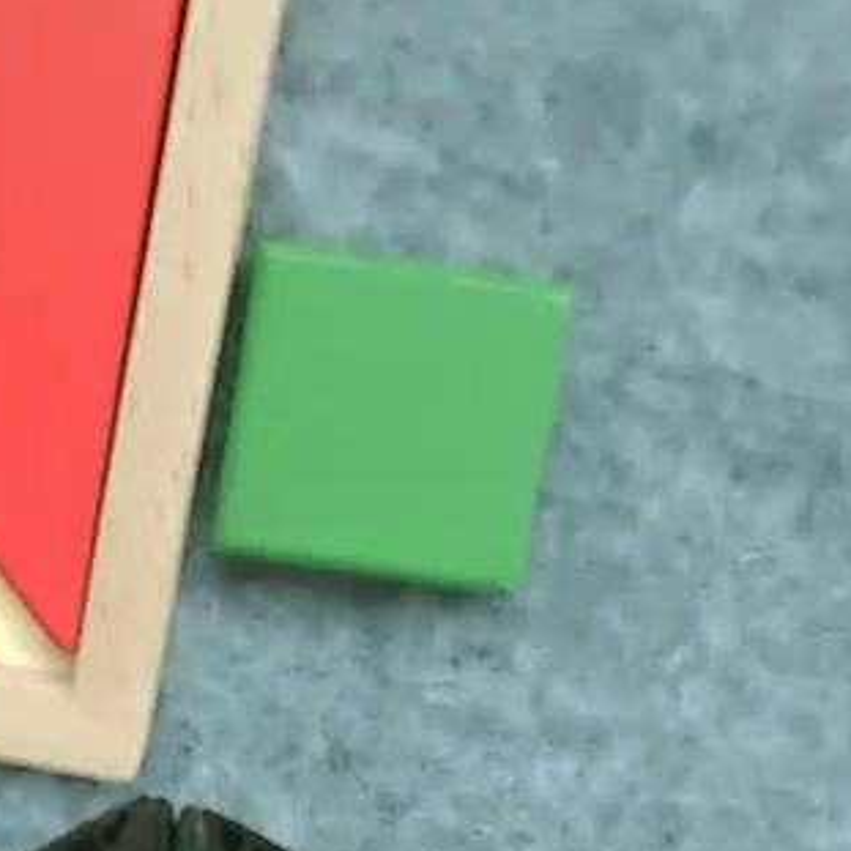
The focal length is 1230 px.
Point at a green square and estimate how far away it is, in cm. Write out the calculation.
Position in the image: (387, 417)
Endpoints: (232, 393), (548, 443)
Size in the image = sqrt((548 - 232)^2 + (443 - 393)^2) = 320 px
Physical size ≈ 3.5 cm
Distance from the camera = focal length * physical size / size in the image = 1230 * 3.5 / 320 = 13.5 cm
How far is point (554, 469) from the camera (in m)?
0.146
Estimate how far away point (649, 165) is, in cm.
14.1
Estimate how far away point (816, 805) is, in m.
0.151
